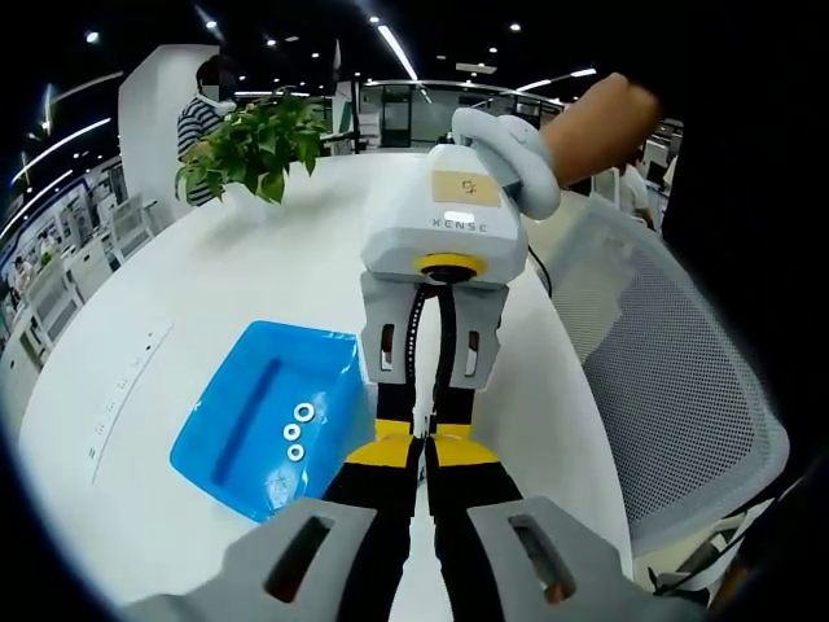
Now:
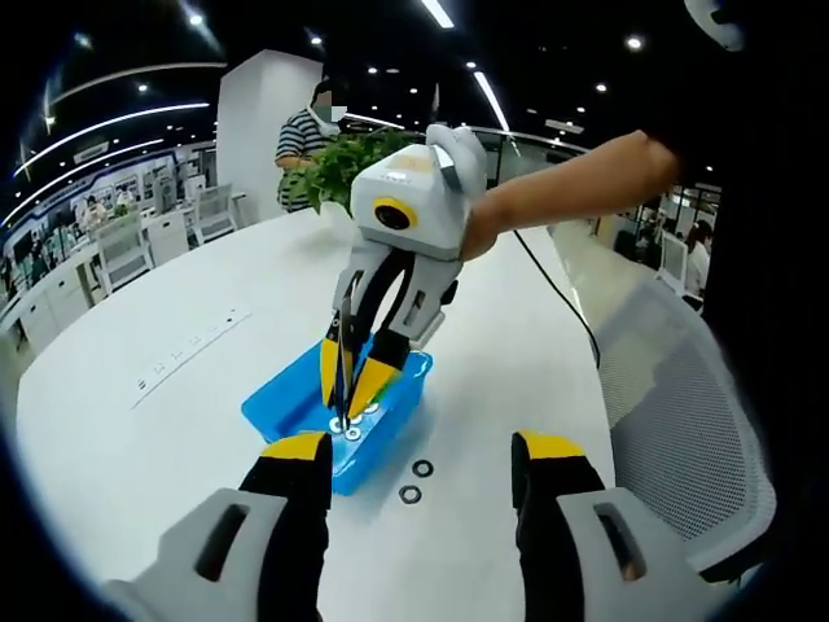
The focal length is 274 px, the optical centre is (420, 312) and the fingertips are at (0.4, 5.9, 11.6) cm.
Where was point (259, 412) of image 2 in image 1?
[188, 458]
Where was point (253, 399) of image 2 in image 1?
[179, 444]
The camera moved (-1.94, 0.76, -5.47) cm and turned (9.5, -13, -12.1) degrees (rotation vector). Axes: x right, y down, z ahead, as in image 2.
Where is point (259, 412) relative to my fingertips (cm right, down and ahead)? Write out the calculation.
In image 1: (188, 458)
Lens distortion: too large to triangulate
Estimated depth ≈ 21.7 cm
Right of the camera ≈ -15.4 cm
Down from the camera ≈ 9.6 cm
Offset = (right, down, depth) - fingertips = (-15.4, 9.6, 21.7) - (0.4, 5.9, 11.6) = (-15.8, 3.7, 10.1) cm
If I closed now, would that point be between the fingertips? no
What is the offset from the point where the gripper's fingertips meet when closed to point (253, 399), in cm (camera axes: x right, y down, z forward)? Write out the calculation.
In image 1: (179, 444)
Lens distortion: too large to triangulate
Estimated depth ≈ 21.1 cm
Right of the camera ≈ -15.5 cm
Down from the camera ≈ 8.1 cm
Offset = (right, down, depth) - fingertips = (-15.5, 8.1, 21.1) - (0.4, 5.9, 11.6) = (-15.9, 2.2, 9.5) cm
If I closed now, would that point be between the fingertips? no
